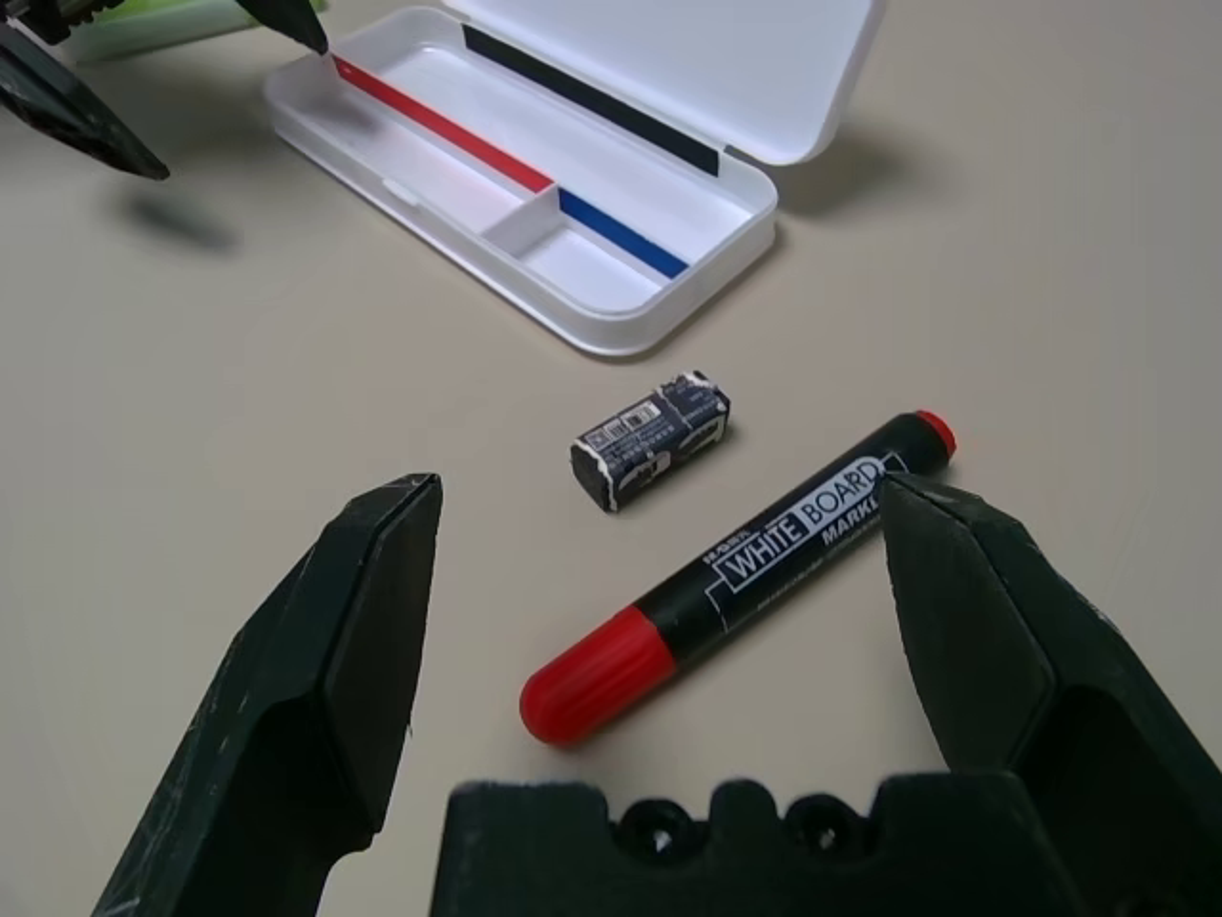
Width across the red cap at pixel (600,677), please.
1.6 cm
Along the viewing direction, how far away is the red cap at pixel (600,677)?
15.7 cm
